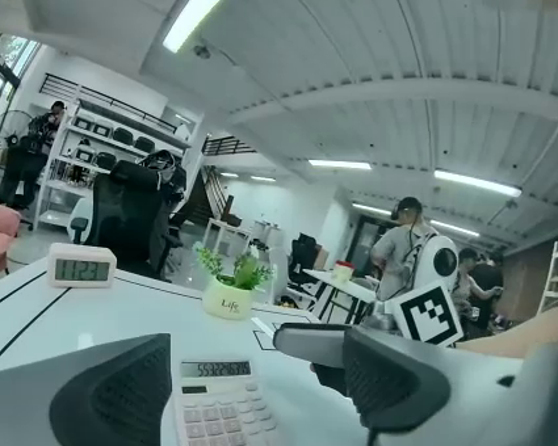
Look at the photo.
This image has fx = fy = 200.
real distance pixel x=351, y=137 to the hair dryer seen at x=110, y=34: Hair dryer not found.
spatial distance pixel x=391, y=173 to the calculator seen at x=227, y=417: 4.41m.
